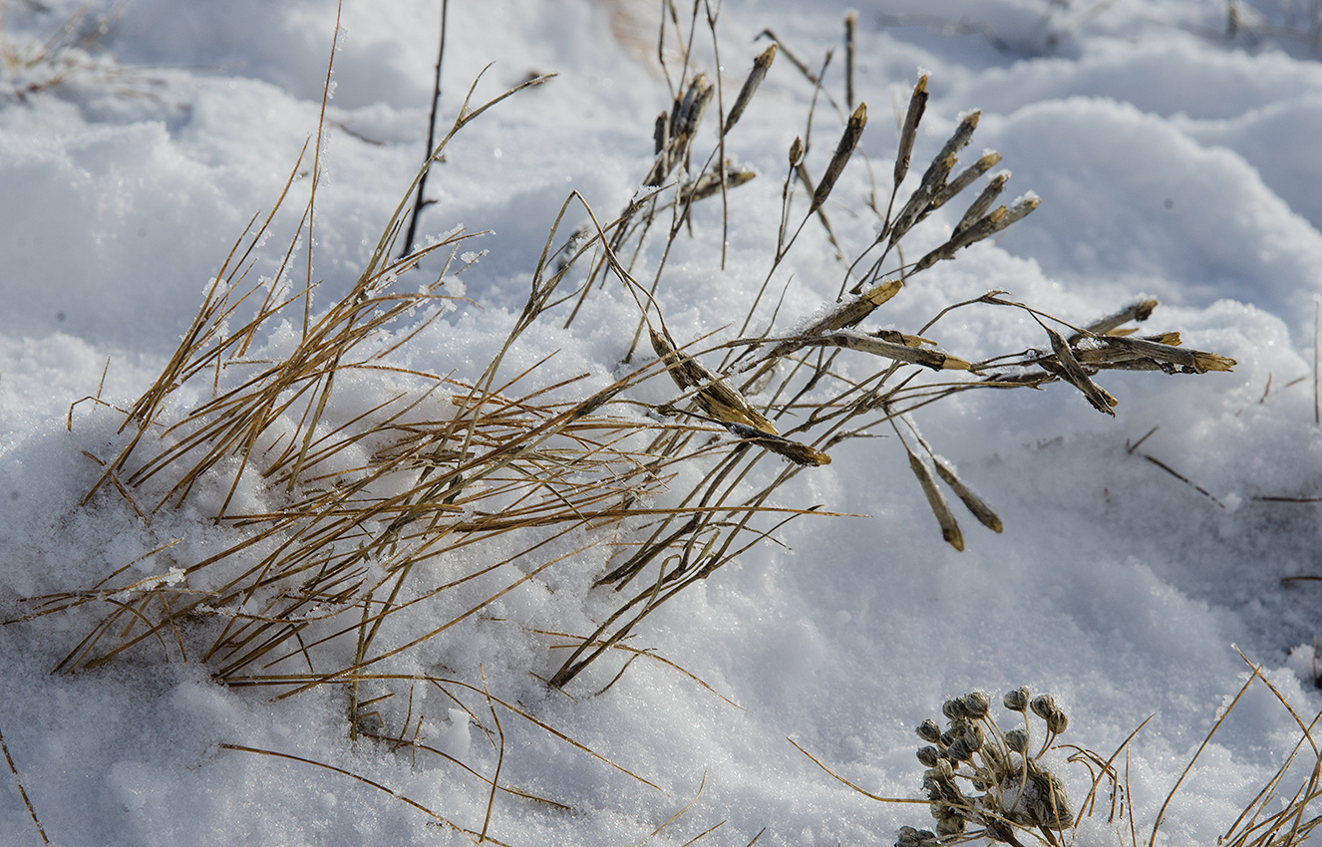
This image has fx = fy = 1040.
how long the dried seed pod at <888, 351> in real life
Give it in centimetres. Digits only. 2.7
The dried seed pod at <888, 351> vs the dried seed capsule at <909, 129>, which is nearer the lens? dried seed pod
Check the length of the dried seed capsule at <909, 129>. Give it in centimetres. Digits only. 2.2
